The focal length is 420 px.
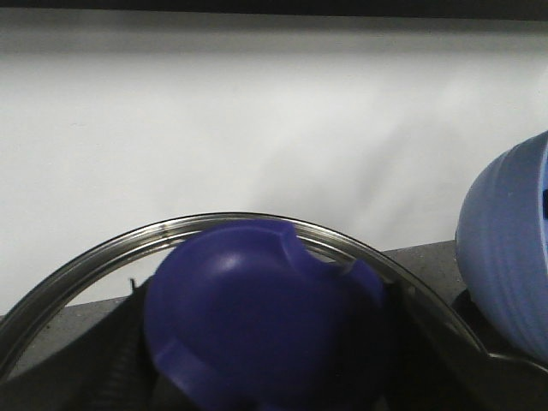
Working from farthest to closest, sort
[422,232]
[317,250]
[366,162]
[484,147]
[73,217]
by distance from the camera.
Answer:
[422,232], [484,147], [366,162], [73,217], [317,250]

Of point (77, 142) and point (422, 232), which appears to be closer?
point (77, 142)

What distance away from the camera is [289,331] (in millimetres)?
96

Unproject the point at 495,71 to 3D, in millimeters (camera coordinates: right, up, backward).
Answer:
(233, 123, -450)

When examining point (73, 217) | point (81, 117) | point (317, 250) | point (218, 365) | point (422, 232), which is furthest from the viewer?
point (422, 232)

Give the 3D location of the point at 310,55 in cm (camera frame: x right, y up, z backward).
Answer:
(3.2, 11.8, -37.4)

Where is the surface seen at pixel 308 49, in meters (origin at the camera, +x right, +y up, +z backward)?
(0.030, 0.122, -0.370)

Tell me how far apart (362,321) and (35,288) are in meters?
0.120

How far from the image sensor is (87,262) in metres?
0.162

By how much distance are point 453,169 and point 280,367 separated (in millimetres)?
476

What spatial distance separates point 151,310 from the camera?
0.089m

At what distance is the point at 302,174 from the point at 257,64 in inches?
5.15

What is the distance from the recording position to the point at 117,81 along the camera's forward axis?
13.21 inches

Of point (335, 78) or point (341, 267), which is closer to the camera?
point (341, 267)

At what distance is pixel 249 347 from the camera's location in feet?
0.304

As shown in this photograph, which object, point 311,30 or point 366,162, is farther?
point 366,162

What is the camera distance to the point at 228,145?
15.70 inches

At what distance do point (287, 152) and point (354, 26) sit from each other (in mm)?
132

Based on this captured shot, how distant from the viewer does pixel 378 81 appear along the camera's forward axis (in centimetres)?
41.2

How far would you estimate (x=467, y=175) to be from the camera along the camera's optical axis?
52.4 centimetres

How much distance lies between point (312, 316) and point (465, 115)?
43.7 centimetres

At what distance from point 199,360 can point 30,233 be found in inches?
14.45

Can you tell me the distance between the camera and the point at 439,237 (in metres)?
0.577
